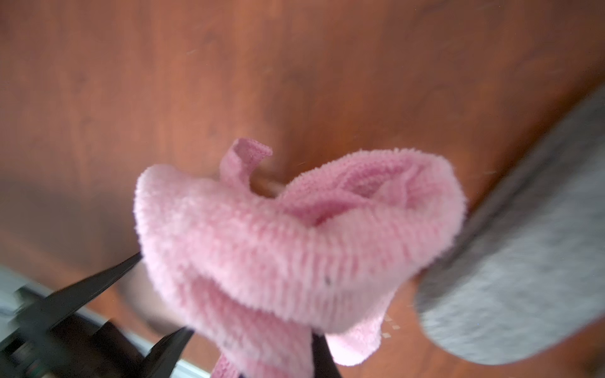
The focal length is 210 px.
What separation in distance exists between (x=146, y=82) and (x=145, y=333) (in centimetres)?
29.9

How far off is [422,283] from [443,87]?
0.11 metres

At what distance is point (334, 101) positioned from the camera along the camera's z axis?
133 mm

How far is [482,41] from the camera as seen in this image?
4.20 inches

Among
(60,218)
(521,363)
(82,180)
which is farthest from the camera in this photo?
(60,218)

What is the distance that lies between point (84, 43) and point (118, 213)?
0.14 meters

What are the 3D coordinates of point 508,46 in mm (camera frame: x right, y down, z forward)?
(106, -65, 105)

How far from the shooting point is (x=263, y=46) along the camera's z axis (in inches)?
5.31

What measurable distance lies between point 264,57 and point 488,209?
153 mm

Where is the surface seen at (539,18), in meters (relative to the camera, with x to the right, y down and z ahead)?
(0.115, -0.074, 0.099)

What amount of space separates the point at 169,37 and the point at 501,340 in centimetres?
26.8

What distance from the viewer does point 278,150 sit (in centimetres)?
15.3

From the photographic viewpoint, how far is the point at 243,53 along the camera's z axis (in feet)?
0.46

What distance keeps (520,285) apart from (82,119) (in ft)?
1.09

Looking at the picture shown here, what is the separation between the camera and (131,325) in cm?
28.8

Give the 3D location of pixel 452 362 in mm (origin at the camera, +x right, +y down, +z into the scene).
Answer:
(125, 129, 167)

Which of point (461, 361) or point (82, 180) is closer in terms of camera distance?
point (461, 361)

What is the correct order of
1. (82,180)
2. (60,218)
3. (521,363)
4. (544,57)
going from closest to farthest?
(544,57) → (521,363) → (82,180) → (60,218)

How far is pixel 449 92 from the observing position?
0.12 meters

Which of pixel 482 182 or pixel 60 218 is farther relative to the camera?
pixel 60 218

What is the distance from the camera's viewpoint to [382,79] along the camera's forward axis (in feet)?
0.40

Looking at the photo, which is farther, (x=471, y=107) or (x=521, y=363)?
(x=521, y=363)

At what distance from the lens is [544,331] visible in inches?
4.20
